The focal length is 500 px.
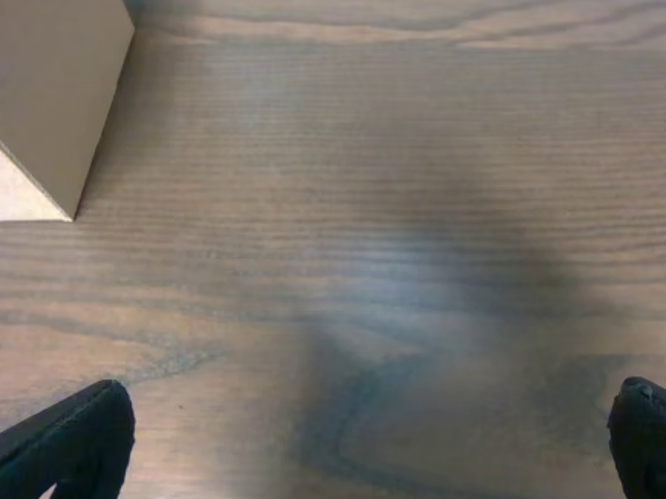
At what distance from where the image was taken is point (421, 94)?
0.848 ft

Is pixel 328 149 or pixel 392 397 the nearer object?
pixel 392 397

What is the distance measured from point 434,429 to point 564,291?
0.261ft

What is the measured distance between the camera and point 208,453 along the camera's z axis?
17.8 centimetres

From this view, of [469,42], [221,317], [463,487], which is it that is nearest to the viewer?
[463,487]

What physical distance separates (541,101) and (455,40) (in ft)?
0.207

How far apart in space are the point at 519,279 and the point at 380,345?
0.216 ft

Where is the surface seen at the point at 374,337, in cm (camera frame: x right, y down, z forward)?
(1.7, 3.5, 19.6)

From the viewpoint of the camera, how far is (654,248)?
8.21 inches

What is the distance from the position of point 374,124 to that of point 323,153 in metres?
0.031

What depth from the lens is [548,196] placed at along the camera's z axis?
224 mm

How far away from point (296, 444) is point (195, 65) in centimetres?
20.5

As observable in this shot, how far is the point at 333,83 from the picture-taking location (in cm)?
26.4

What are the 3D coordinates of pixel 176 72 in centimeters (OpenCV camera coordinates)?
(-8.4, -9.6, 27.2)

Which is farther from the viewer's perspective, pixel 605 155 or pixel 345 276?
pixel 605 155

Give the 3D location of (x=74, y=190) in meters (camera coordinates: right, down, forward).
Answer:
(-0.115, -0.027, 0.229)

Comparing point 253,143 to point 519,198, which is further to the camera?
point 253,143

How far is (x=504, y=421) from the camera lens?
178mm

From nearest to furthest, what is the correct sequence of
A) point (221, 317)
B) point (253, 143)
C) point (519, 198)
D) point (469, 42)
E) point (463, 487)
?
point (463, 487)
point (221, 317)
point (519, 198)
point (253, 143)
point (469, 42)

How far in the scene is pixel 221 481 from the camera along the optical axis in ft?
0.572

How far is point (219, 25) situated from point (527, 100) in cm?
18.0

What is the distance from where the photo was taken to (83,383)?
192mm

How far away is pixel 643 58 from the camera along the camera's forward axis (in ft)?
0.873
